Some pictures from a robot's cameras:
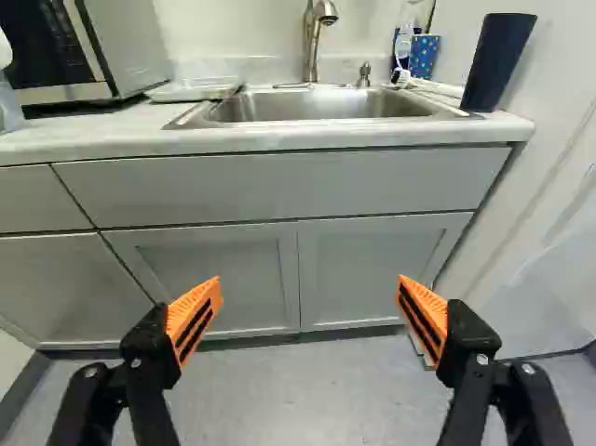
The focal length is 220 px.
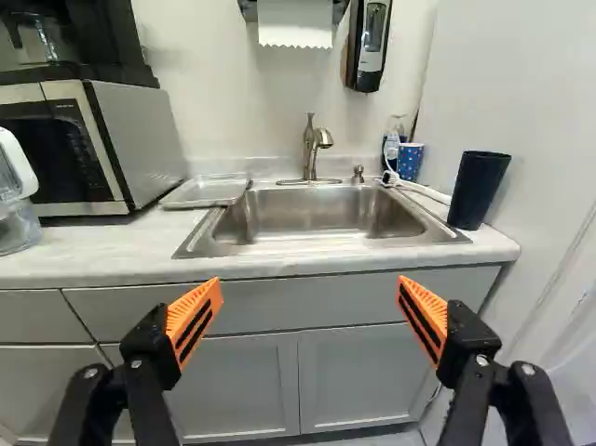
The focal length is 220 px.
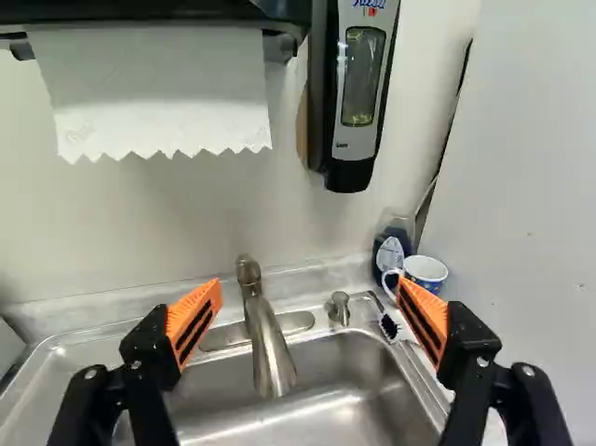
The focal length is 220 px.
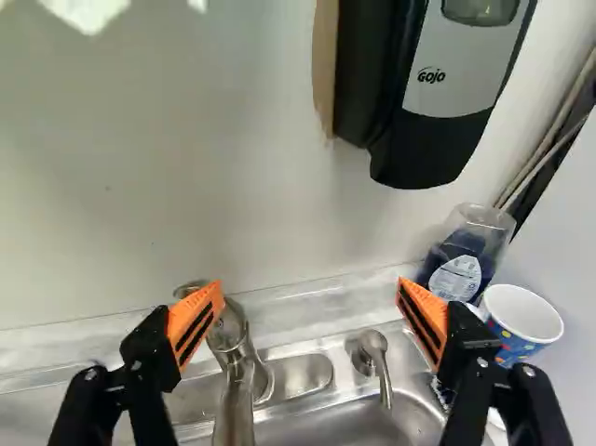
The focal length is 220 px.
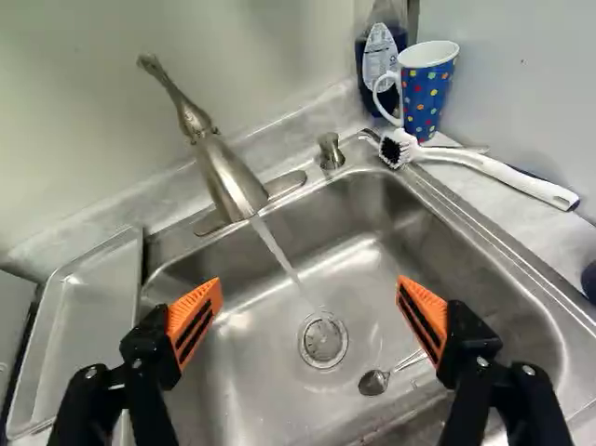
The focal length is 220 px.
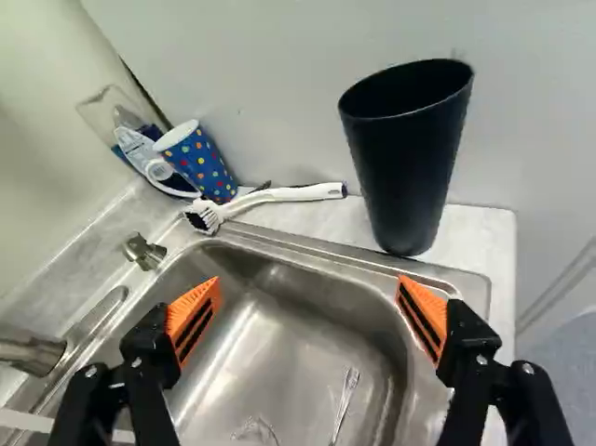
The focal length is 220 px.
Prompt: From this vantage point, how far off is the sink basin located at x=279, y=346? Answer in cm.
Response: 44.4 centimeters

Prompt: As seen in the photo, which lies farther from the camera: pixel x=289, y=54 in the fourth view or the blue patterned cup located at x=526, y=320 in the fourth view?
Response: the blue patterned cup located at x=526, y=320 in the fourth view

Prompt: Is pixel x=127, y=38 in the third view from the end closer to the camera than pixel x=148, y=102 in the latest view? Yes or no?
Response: yes

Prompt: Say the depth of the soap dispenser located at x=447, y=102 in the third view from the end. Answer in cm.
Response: 15.5 centimeters

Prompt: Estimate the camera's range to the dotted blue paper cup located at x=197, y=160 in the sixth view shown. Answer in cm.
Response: 37.8 centimeters

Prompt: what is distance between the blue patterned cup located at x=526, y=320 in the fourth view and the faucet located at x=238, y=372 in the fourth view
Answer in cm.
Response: 35.7 centimeters

